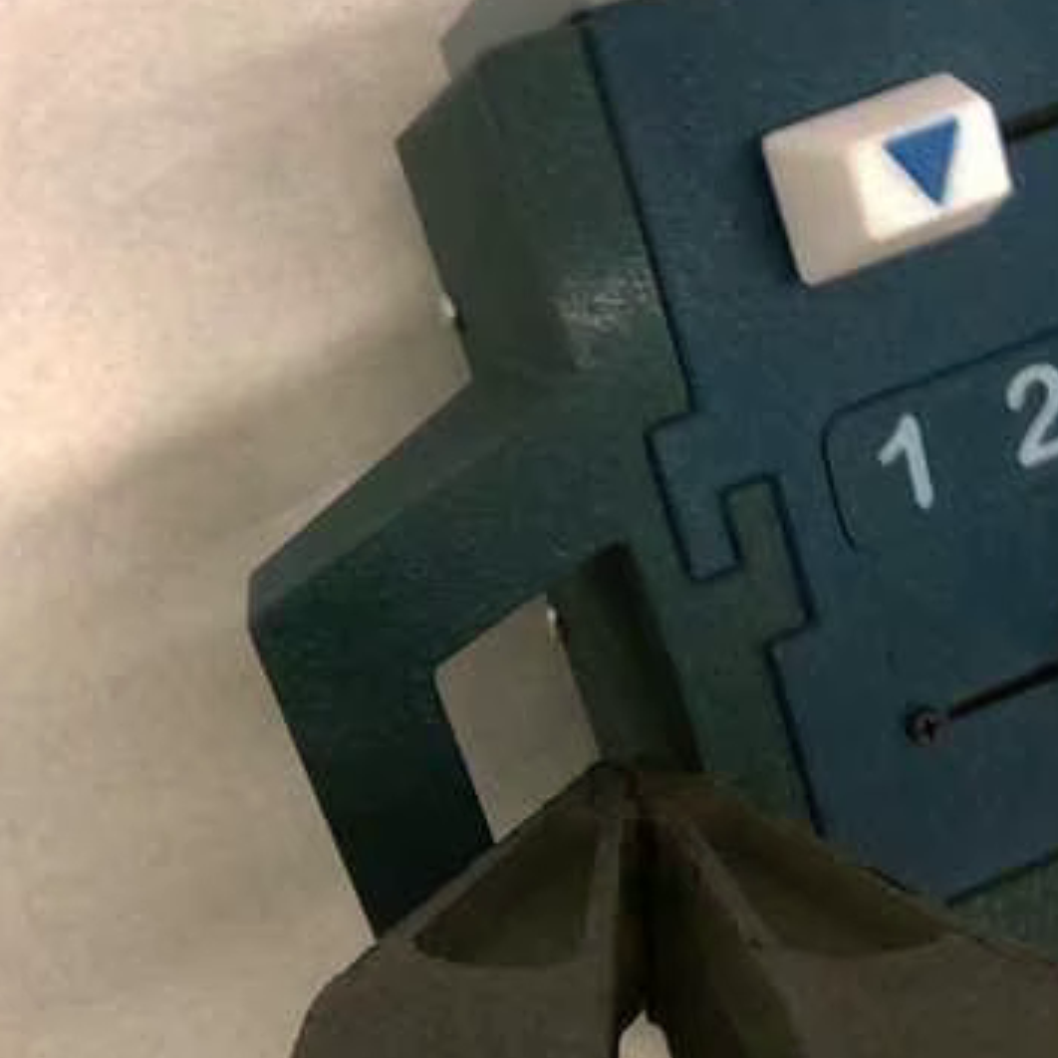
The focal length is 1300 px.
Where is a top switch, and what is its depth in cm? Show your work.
Pixel: (886, 168)
Edges: (780, 214), (1000, 136)
Span in the image = √((1000 − 780)² + (214 − 136)²) = 233 px
True span ≈ 2.0 cm
Distance from the camera = focal length × true span / span in the image = 1300 × 2.0 / 233 = 11.2 cm
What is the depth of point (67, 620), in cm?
20.4
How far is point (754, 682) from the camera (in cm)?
13.5
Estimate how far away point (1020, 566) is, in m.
0.139
